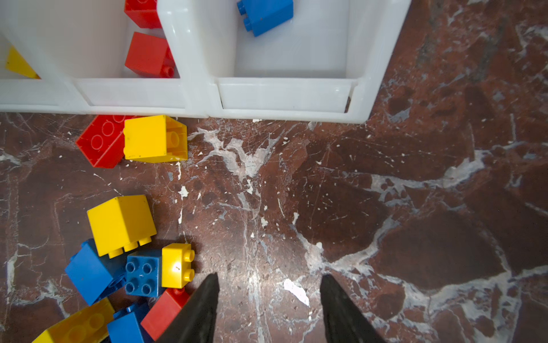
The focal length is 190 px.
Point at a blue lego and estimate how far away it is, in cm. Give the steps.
Position in the image: (265, 15)
Opposite edges: (244, 18), (291, 18)
Apparent span = 291 - 244 = 47 px
True span ≈ 4.2 cm
Depth = focal length · true span / apparent span = 190 · 4.2 / 47 = 17.0 cm
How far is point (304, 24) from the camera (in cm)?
17.4
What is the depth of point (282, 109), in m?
0.141
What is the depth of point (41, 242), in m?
0.210
